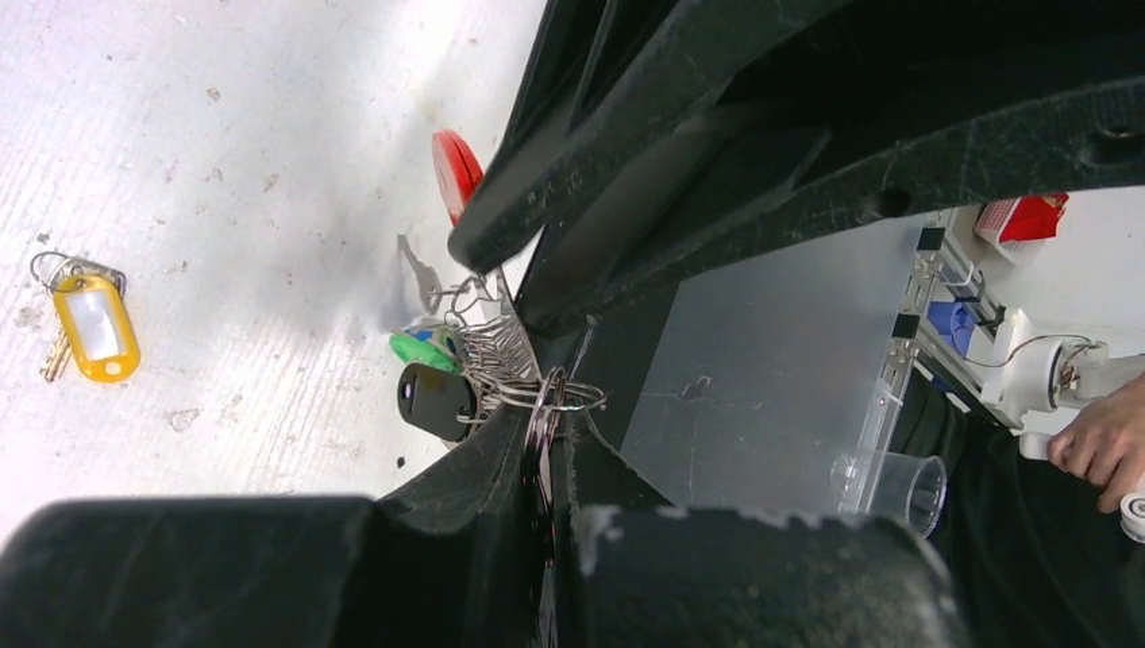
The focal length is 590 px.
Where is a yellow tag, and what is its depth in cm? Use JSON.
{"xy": [85, 296], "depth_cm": 24.8}
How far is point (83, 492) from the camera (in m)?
0.258
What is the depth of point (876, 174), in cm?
10.6
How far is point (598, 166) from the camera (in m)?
0.107
